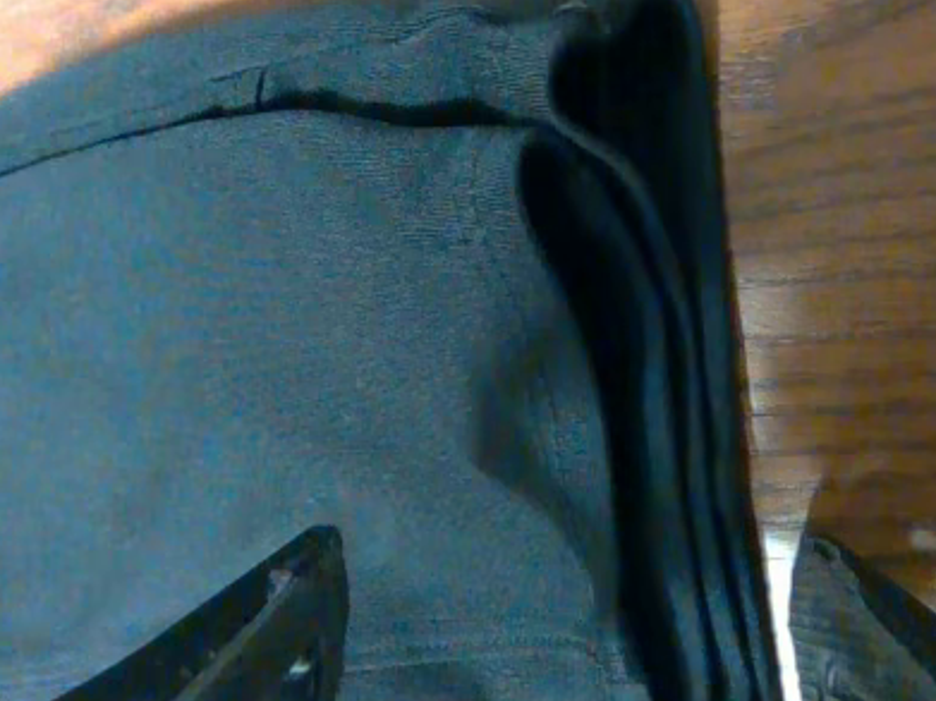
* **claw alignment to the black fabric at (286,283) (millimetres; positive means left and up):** (47, 23)
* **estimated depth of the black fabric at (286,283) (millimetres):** 124
